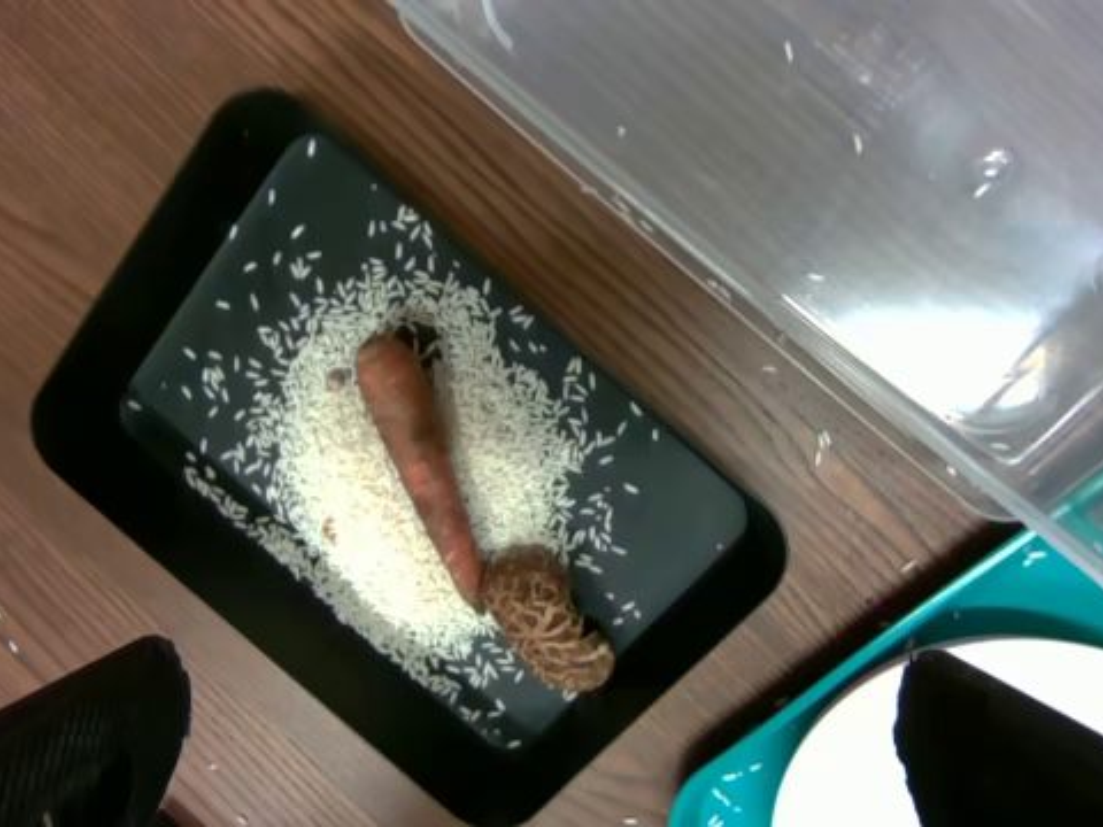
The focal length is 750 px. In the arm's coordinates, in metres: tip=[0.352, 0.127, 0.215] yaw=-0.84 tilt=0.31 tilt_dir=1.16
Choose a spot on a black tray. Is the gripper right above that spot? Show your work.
Black tray: pixel (697, 531)
Going straight down, the gripper lands at: (612, 408)
Gap right in the image: about 0.037 m
Gap up in the image: about -0.052 m
Image right, in the arm's axes = (cos(yaw), sin(yaw)) = (cos(-0.84), sin(-0.84)) = (0.667, -0.745)
Image up, in the arm's axes = (-sin(yaw), cos(yaw)) = (0.745, 0.667)
Move = gap right * image right + gap up * image up = 0.037 * (0.667, -0.745) + (-0.052) * (0.745, 0.667) = (-0.014, -0.062) m
New position = tip + move = (0.352, 0.127) + (-0.014, -0.062) = (0.338, 0.065) m
Length of the move = sqrt((-0.014)^2 + (-0.062)^2) = 0.064 m
Lined up (within 0.02 m)? 0.064 >= 0.02, so no
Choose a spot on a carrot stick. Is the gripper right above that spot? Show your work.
Carrot stick: pixel (391, 375)
Going straight down, the gripper lands at: (612, 408)
Gap right in the image: about -0.086 m
Gap up in the image: about 0.014 m
Image right, in the arm's axes = (cos(yaw), sin(yaw)) = (cos(-0.84), sin(-0.84)) = (0.667, -0.745)
Image up, in the arm's axes = (-sin(yaw), cos(yaw)) = (0.745, 0.667)
Move = gap right * image right + gap up * image up = -0.086 * (0.667, -0.745) + 0.014 * (0.745, 0.667) = (-0.047, 0.073) m
New position = tip + move = (0.352, 0.127) + (-0.047, 0.073) = (0.305, 0.200) m
Length of the move = sqrt((-0.047)^2 + 0.073^2) = 0.087 m
Lined up (within 0.02 m)? 0.087 >= 0.02, so no
